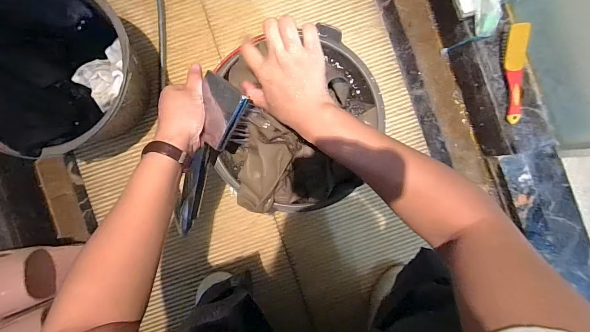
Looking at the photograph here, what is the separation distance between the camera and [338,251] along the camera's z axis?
65.9 cm

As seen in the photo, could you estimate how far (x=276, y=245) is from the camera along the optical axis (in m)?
0.646

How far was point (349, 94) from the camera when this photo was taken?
20.18 inches

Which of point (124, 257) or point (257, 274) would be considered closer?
point (124, 257)

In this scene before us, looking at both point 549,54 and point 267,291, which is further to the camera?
point 267,291

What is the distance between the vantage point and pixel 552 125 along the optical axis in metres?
0.541

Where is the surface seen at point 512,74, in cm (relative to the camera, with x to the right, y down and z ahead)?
(37.1, -15.7, 54.3)

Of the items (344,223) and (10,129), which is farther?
(344,223)

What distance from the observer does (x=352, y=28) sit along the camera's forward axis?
65.7 cm

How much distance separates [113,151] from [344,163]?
50.9 centimetres

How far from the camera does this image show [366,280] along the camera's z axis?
652mm

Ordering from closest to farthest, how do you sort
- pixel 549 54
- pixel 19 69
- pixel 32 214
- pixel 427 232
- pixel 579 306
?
1. pixel 579 306
2. pixel 427 232
3. pixel 19 69
4. pixel 549 54
5. pixel 32 214

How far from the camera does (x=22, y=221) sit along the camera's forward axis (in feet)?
1.866

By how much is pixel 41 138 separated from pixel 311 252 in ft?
1.640

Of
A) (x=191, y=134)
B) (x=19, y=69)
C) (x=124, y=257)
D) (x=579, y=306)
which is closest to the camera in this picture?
(x=579, y=306)

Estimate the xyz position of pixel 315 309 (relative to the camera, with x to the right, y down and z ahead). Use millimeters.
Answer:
(41, 287, 635)

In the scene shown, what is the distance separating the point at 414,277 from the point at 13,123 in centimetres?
61.0

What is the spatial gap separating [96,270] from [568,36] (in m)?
0.688

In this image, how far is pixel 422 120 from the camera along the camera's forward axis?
26.13 inches

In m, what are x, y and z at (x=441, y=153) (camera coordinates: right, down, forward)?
(0.300, -0.025, 0.653)

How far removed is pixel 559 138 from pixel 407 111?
25.4 centimetres

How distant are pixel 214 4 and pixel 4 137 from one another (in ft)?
1.421

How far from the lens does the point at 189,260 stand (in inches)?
25.90
